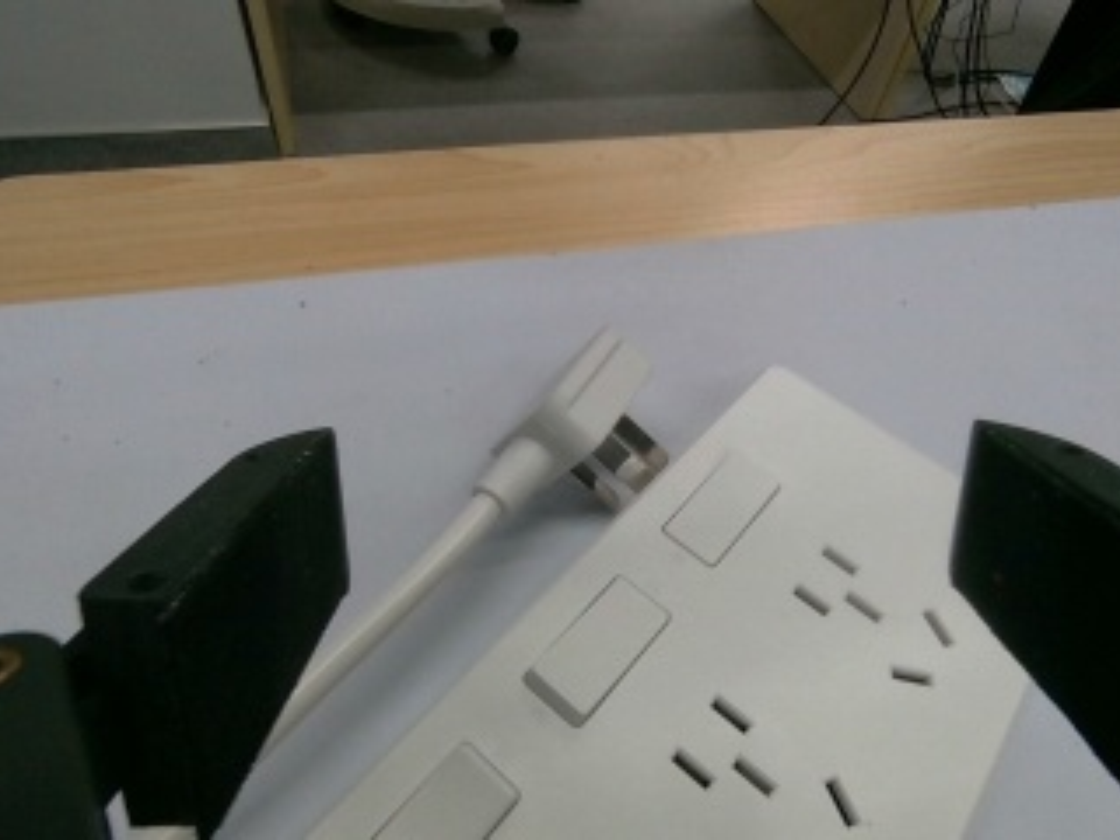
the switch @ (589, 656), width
The switch @ (589, 656): about 1.4 centimeters.
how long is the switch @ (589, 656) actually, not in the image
It measures roughly 2.8 centimeters.
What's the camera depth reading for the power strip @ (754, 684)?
I'd estimate 14.5 centimeters.
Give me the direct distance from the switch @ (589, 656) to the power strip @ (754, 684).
Around 3.2 centimeters.
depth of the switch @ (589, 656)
Estimated at 14.3 centimeters.
